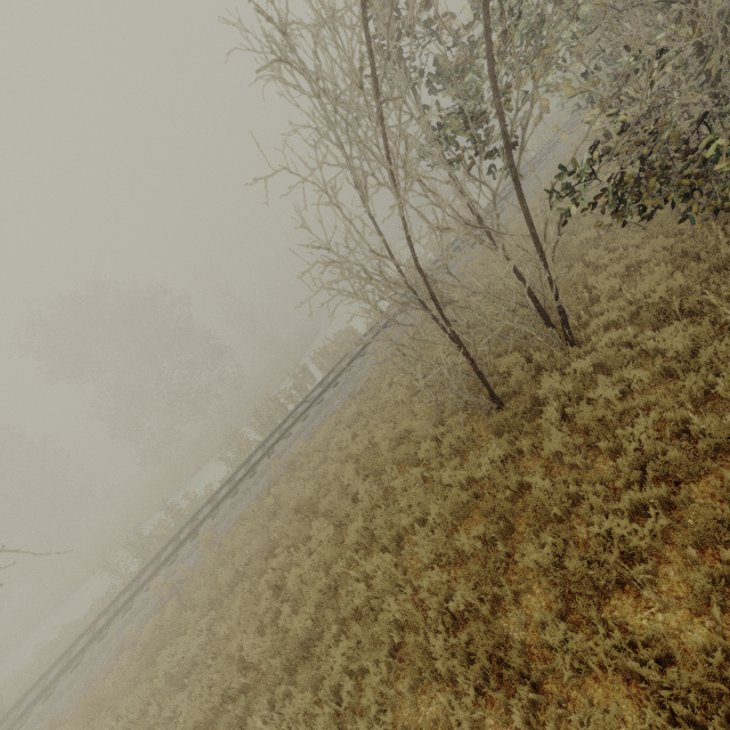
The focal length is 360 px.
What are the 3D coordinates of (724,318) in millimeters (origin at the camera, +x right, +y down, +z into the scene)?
(5134, -659, 5207)

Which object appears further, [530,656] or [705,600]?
[530,656]

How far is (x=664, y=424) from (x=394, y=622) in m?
4.94

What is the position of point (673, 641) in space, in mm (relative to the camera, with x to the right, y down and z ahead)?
(3008, 2697, 3559)

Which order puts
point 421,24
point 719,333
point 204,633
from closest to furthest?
point 421,24
point 719,333
point 204,633

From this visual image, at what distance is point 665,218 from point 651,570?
26.8 ft

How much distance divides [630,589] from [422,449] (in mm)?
4425

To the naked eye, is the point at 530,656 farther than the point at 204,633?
No

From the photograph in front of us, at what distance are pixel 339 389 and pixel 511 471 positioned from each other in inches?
400

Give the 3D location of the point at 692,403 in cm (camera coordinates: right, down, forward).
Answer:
(452, 53, 503)

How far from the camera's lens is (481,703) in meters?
4.25

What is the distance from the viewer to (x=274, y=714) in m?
5.66

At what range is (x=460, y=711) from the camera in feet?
13.1

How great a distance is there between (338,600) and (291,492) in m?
6.05

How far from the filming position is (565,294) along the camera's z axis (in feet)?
29.3

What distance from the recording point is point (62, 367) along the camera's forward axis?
28953 mm

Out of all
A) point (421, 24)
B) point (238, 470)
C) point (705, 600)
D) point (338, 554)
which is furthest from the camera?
point (238, 470)

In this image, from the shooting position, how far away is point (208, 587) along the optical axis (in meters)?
10.5

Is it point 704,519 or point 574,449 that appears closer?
point 704,519

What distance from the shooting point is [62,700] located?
11.2 meters

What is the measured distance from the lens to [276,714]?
5.70 meters

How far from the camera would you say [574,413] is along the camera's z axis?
6355mm
